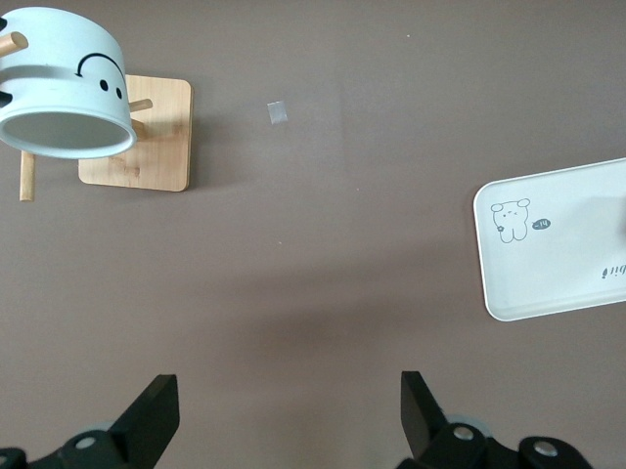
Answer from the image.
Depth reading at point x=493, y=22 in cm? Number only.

53.6

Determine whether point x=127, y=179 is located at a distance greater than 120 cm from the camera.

nope

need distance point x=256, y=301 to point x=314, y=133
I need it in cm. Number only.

27.0

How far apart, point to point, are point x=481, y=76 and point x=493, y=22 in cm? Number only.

7.5

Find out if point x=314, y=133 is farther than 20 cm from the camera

yep

